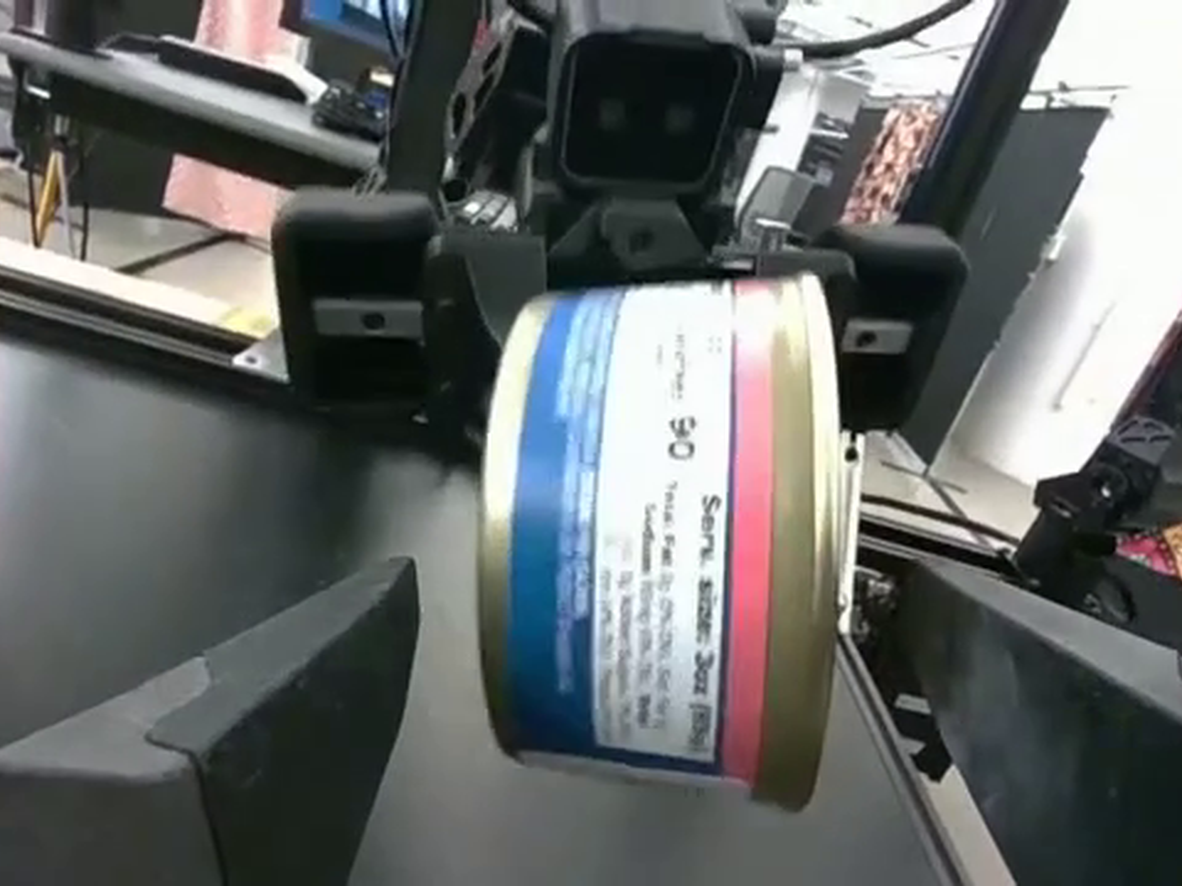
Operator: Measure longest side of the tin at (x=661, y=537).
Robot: 7.0 centimetres
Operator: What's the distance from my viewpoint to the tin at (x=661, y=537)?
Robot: 10.0 centimetres
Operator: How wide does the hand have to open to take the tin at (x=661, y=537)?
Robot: 4.6 centimetres
